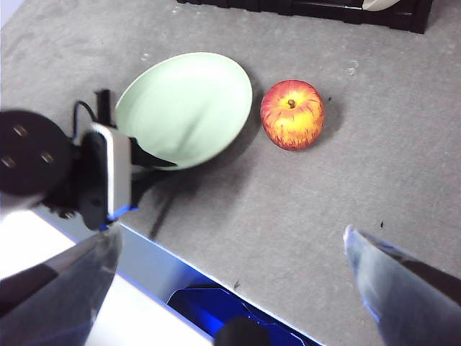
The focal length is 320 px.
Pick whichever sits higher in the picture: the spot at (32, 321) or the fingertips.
the fingertips
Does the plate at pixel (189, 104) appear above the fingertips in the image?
yes
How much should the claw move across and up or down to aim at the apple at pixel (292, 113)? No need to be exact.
right 2 inches and up 0 inches
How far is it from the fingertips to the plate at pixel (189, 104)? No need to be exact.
14 inches
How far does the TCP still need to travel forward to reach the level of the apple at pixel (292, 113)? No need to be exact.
9 inches
